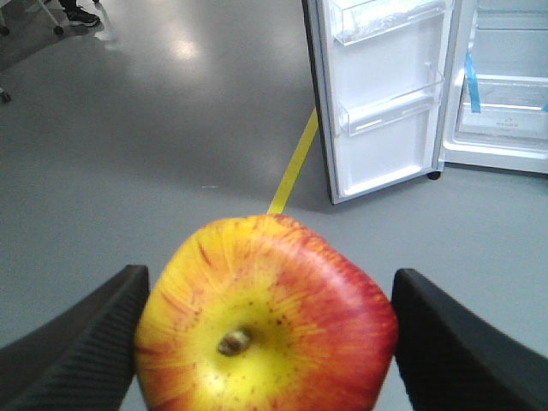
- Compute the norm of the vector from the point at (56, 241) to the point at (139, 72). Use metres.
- 1.17 m
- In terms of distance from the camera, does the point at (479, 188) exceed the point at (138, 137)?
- No
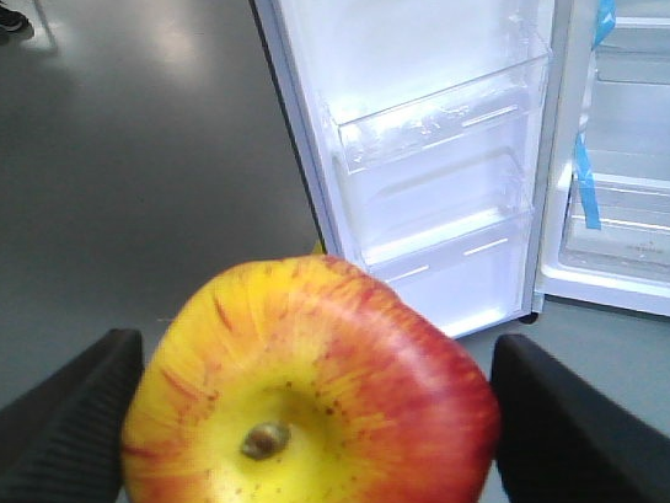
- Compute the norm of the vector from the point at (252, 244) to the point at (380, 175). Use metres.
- 0.84 m
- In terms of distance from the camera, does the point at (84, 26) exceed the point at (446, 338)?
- Yes
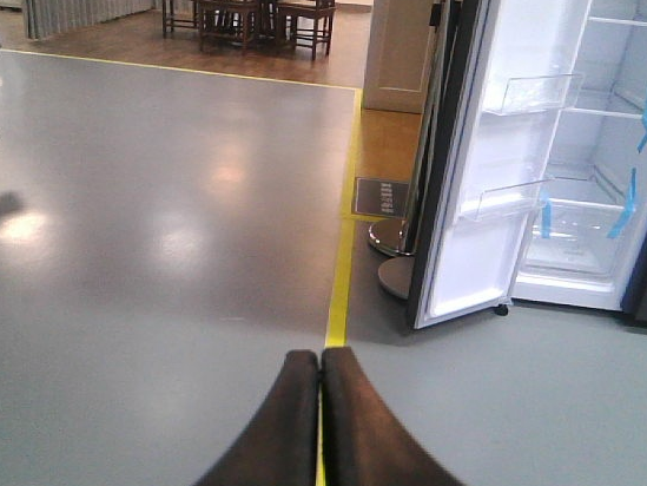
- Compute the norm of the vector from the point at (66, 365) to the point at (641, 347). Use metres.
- 1.60 m
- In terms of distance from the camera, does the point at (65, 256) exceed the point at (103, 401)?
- Yes
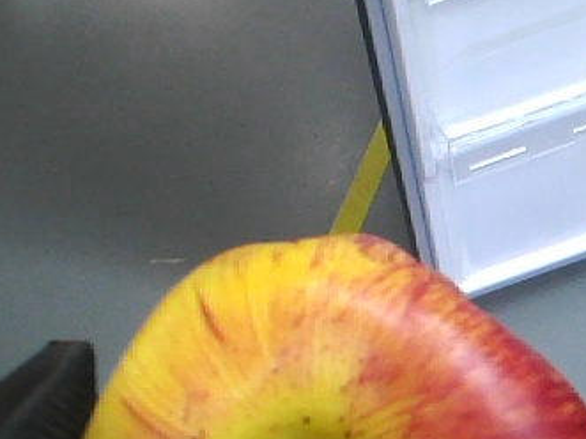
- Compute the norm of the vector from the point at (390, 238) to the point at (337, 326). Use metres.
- 1.45 m
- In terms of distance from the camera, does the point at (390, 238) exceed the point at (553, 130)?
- Yes
